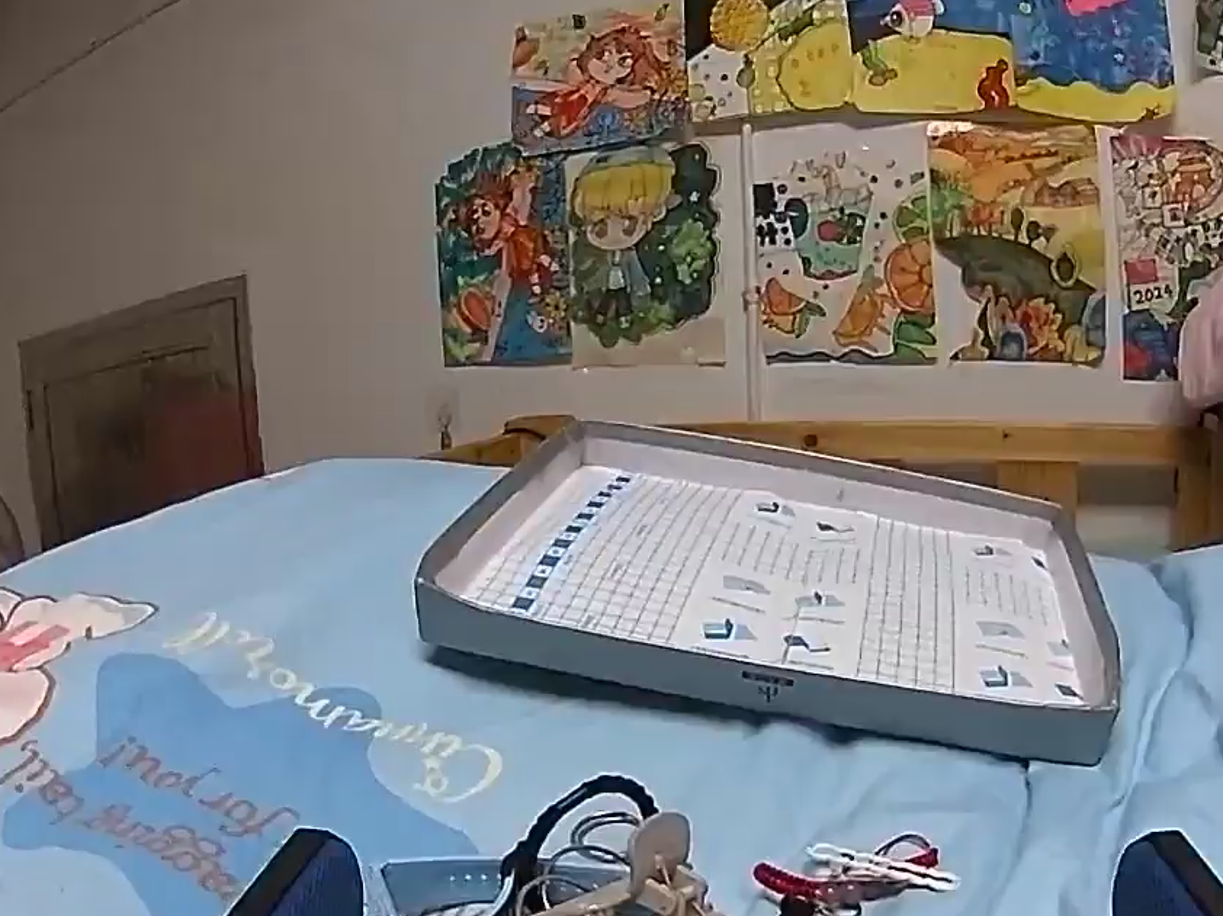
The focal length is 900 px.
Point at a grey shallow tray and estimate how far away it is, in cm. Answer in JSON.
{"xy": [1058, 732], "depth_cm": 38.1}
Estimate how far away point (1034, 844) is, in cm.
31.8
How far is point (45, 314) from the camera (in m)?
1.690
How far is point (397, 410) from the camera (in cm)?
150.5
